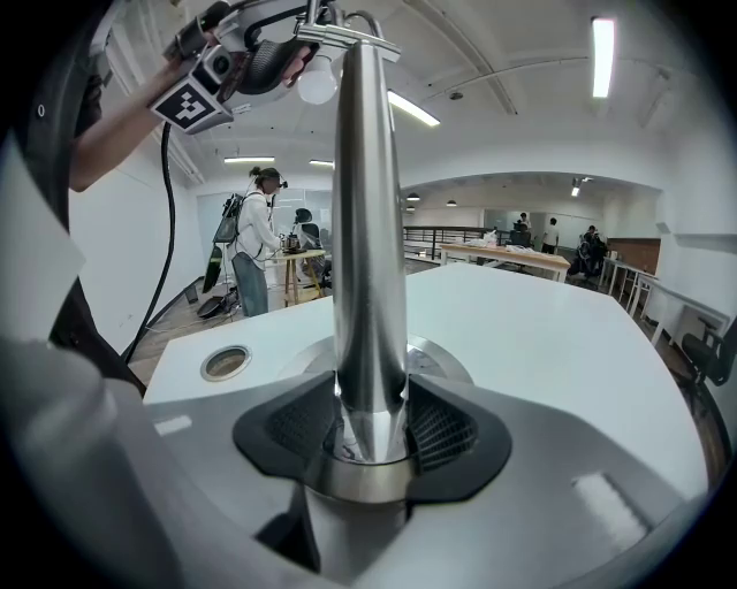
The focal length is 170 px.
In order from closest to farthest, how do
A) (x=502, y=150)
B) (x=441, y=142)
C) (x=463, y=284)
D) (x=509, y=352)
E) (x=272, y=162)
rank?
(x=509, y=352) < (x=463, y=284) < (x=502, y=150) < (x=441, y=142) < (x=272, y=162)

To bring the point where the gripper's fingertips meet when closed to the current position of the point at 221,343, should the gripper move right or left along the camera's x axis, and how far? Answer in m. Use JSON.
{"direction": "left", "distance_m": 0.223}

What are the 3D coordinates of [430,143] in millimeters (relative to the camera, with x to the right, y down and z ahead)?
(1316, -3633, 3370)

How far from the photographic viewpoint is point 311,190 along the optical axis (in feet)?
16.236

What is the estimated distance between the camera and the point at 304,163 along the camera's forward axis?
4510 mm

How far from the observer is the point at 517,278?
47.3cm

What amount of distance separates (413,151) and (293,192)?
376.1 centimetres

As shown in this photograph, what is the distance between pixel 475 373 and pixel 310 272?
1858 mm

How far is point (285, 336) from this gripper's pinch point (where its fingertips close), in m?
0.177

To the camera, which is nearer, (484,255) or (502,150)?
(484,255)

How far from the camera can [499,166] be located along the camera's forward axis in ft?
8.194

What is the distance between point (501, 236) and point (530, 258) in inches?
157.33

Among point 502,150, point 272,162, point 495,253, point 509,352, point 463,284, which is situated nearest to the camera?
point 509,352

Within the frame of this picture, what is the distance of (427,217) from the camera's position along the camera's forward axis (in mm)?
5811

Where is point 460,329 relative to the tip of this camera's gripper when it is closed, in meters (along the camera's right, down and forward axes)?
(0.137, 0.007, 0.144)

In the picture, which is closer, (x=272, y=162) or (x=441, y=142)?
(x=441, y=142)

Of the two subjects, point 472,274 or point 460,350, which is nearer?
point 460,350

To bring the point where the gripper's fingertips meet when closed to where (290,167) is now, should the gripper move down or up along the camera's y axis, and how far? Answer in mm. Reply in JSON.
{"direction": "up", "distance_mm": 3886}

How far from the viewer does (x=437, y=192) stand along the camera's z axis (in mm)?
5221

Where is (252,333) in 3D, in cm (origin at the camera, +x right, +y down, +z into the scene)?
(-19.1, 6.5, 23.0)

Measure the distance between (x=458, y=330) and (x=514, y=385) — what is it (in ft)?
0.375

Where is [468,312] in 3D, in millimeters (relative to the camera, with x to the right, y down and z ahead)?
(170, 40, 297)

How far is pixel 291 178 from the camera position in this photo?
14.769 feet

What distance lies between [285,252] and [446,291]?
171.3cm

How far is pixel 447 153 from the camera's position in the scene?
3191mm

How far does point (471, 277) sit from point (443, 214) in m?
5.974

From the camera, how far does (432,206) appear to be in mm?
5528
